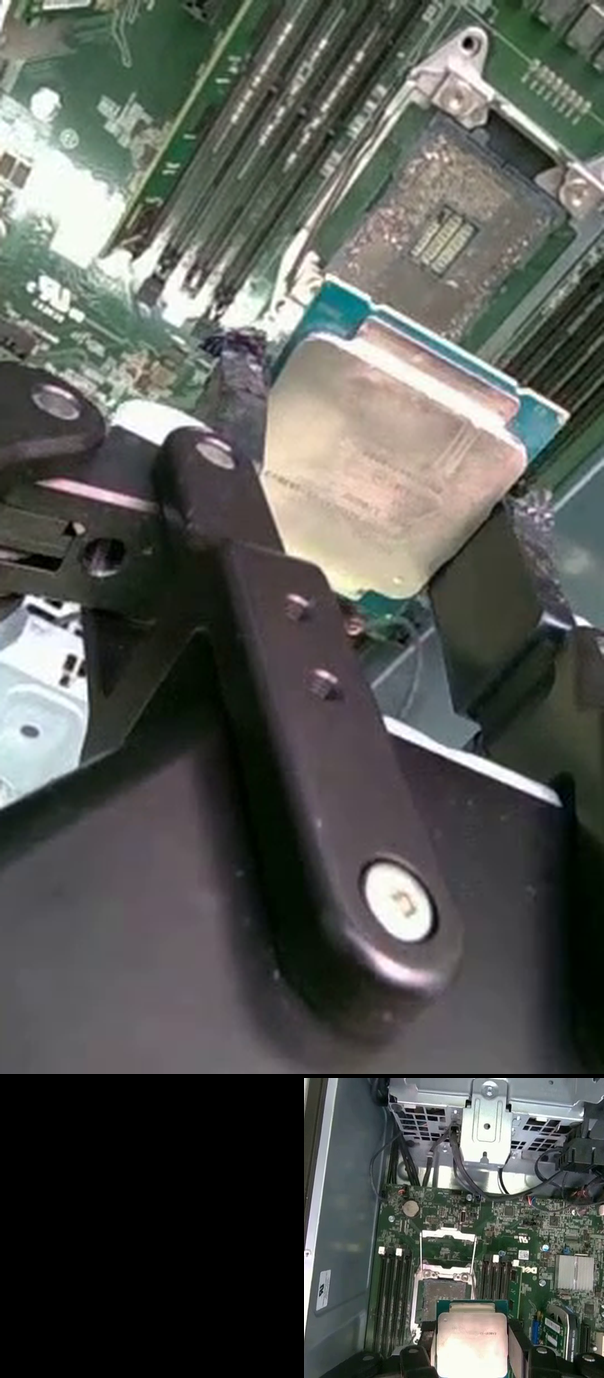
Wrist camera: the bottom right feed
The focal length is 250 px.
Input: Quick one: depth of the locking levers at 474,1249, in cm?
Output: 30.7 cm
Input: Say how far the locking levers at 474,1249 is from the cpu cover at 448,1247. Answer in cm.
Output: 3.3 cm
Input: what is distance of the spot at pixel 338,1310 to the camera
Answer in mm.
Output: 225 mm
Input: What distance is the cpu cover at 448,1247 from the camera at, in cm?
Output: 30.9 cm
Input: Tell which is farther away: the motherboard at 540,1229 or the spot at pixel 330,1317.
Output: the motherboard at 540,1229
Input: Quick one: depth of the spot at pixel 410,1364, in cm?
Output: 9.5 cm
